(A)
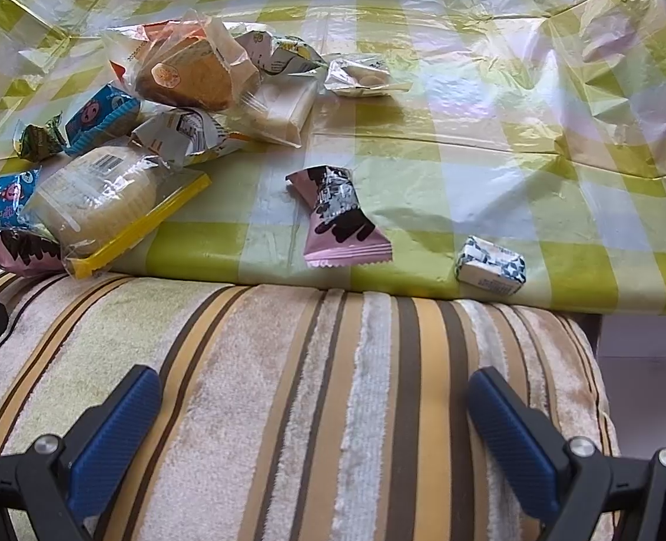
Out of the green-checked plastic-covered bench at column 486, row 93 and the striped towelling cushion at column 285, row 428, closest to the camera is the striped towelling cushion.
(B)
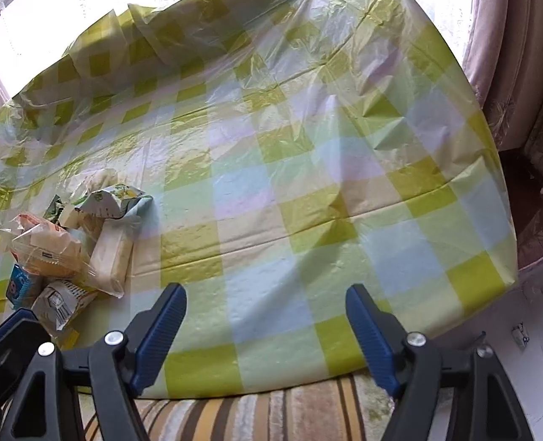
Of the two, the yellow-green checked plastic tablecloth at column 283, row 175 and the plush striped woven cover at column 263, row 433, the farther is the yellow-green checked plastic tablecloth.
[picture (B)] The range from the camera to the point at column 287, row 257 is 19.8 cm.
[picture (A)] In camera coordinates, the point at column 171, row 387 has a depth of 10.7 cm.
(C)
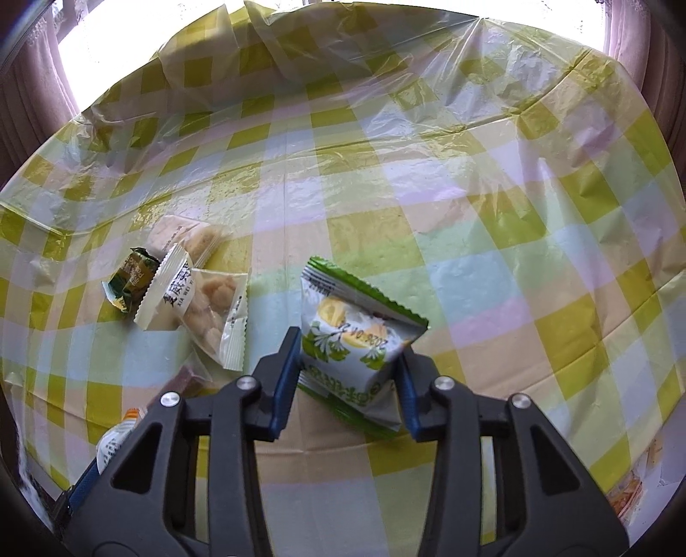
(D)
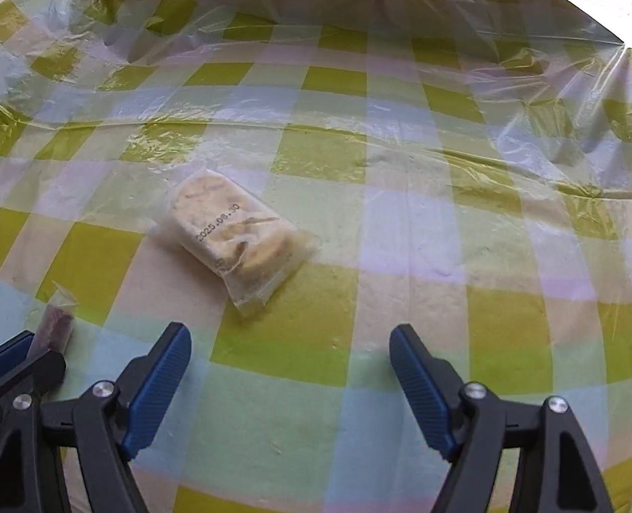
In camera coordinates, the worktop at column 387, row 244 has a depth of 15.4 cm.
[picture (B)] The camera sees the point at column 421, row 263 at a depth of 17.9 cm.
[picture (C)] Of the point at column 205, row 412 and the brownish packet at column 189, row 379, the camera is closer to the point at column 205, row 412.
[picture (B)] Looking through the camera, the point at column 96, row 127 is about 40.9 cm away.
